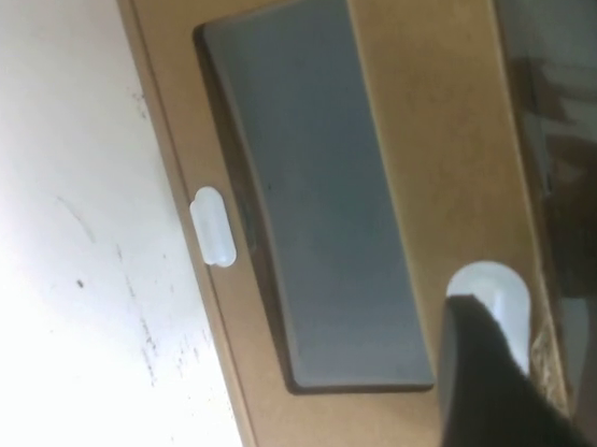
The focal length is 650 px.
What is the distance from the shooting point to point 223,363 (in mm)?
343

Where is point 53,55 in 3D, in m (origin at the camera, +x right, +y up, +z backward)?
(-0.101, 0.070, -0.271)

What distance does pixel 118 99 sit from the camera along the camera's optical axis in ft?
0.994

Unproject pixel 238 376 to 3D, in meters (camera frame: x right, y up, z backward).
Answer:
(-0.032, -0.081, -0.344)

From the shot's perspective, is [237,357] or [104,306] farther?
[237,357]

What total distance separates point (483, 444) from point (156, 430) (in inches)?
9.64

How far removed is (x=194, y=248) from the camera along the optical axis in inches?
13.08

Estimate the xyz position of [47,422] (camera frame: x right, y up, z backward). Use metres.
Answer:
(-0.091, -0.072, -0.239)

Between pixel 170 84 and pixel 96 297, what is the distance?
0.112m

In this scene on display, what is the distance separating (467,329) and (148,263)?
0.739 feet

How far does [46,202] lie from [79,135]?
0.120 ft

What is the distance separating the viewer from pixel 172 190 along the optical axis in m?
0.328

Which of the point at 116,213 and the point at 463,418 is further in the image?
the point at 116,213

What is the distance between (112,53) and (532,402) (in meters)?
0.273

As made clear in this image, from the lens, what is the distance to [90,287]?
0.879 feet

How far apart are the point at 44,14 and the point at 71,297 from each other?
11.7cm

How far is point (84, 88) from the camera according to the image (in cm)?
28.4

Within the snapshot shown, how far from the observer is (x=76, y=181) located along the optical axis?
0.271 meters

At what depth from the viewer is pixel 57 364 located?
24.6cm

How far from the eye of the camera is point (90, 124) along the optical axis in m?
0.284

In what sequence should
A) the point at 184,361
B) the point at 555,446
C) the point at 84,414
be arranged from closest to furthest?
the point at 555,446
the point at 84,414
the point at 184,361

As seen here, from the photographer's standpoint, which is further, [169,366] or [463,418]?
[169,366]

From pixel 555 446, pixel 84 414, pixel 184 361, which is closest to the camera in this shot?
pixel 555 446
